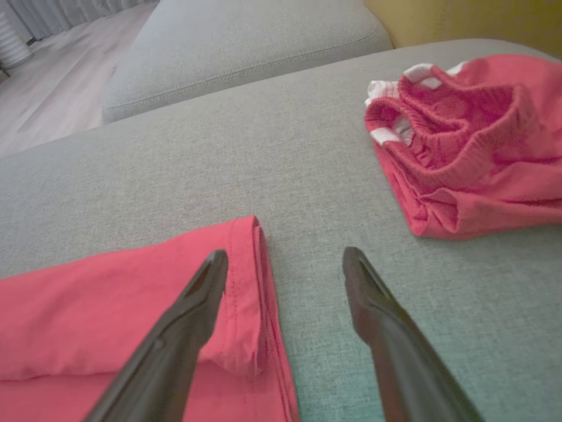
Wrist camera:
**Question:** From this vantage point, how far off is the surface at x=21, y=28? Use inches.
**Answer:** 116.2 in

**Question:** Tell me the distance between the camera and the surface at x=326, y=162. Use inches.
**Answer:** 8.7 in

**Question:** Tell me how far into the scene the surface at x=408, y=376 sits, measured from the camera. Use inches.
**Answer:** 2.4 in

